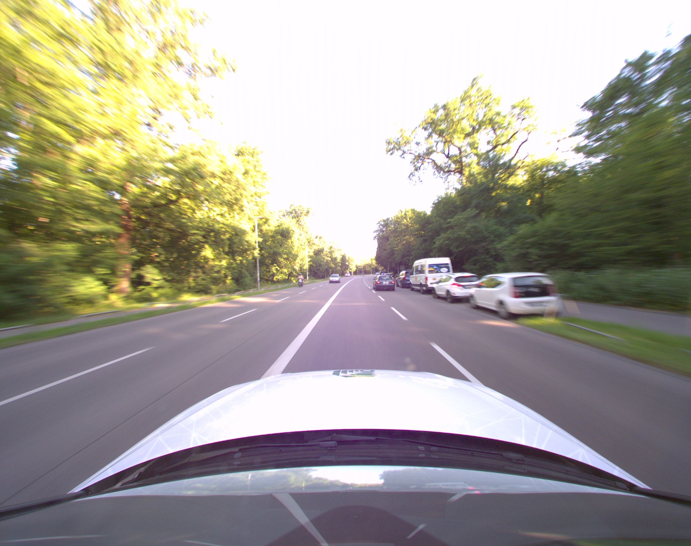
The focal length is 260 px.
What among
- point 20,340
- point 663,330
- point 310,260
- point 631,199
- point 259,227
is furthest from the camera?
point 310,260

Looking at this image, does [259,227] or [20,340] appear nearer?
[20,340]

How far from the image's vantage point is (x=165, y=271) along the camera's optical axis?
67.3 ft

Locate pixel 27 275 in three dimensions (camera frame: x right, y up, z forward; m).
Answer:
(-11.30, -0.15, 9.06)

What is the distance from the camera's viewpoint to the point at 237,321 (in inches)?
326

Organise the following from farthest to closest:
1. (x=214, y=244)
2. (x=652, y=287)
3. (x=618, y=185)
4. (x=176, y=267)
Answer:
(x=176, y=267) → (x=214, y=244) → (x=618, y=185) → (x=652, y=287)

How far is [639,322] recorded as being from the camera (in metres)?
6.89

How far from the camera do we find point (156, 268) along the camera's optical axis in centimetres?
2050

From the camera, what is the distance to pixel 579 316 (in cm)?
756

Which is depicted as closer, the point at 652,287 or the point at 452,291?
the point at 652,287

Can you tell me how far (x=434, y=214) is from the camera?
24.5 metres

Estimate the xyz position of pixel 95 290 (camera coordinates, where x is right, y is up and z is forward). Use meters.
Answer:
(-12.14, -0.91, 12.33)

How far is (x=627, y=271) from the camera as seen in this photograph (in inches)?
350

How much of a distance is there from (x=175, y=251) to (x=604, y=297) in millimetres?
26083

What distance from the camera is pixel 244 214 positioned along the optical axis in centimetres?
2012

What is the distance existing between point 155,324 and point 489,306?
11167mm

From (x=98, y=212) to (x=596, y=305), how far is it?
23850 mm

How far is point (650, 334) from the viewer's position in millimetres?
5253

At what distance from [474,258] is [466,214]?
342 cm

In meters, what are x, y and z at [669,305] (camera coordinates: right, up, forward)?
(9.77, -1.03, 7.93)

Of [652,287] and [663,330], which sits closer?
[663,330]

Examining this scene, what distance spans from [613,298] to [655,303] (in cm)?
164

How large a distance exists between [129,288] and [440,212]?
26.0 metres
